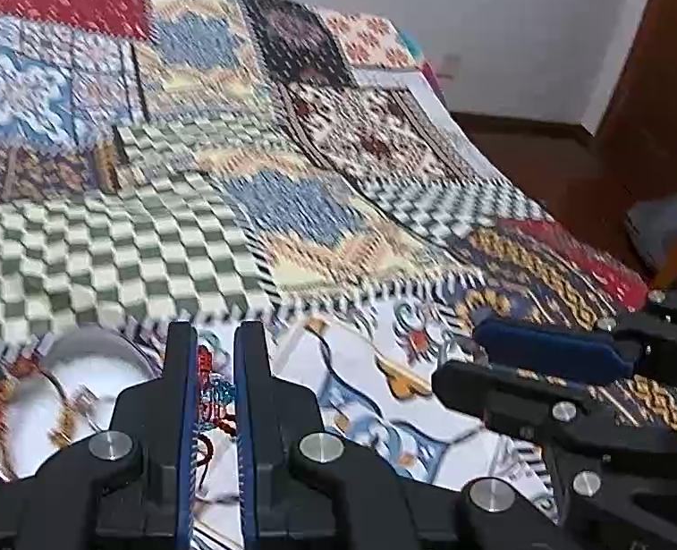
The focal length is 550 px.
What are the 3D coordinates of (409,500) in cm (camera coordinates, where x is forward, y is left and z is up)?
(7.8, -1.2, -3.4)

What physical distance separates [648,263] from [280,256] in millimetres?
1632

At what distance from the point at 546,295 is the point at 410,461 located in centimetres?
15.9

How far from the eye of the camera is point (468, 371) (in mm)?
167

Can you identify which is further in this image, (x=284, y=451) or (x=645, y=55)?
(x=645, y=55)

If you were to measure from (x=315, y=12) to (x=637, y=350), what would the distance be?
823 millimetres

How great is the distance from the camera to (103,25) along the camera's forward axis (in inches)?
24.15

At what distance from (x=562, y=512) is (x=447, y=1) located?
6.036 ft

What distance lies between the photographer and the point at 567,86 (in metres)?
2.128

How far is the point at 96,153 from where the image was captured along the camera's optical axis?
49.7cm

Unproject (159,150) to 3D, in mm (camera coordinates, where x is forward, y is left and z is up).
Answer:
(502, 172, 120)

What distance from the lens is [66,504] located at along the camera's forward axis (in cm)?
6.4

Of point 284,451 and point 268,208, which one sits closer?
point 284,451

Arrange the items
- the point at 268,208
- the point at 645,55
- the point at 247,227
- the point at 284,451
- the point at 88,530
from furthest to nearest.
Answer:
the point at 645,55 → the point at 268,208 → the point at 247,227 → the point at 284,451 → the point at 88,530

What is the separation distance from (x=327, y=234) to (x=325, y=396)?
142 mm

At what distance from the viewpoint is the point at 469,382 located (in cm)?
16.6

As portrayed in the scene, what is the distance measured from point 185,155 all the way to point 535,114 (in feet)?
6.703

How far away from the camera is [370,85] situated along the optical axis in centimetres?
77.1

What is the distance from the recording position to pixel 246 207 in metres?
0.398

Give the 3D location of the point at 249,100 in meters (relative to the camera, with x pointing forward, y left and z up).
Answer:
(0.652, 0.107, 0.216)

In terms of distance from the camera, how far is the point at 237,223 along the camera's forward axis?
14.66 inches

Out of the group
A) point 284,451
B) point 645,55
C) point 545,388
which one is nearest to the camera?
point 284,451
